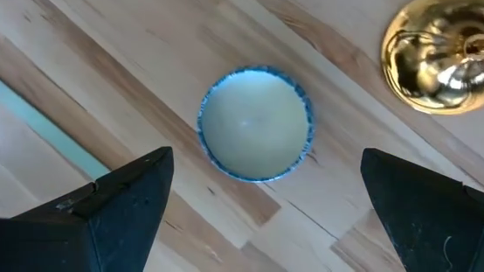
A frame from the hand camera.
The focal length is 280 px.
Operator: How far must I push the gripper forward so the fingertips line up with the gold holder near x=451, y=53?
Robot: roughly 43 mm
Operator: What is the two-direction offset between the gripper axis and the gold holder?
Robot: 91 mm right, 38 mm up
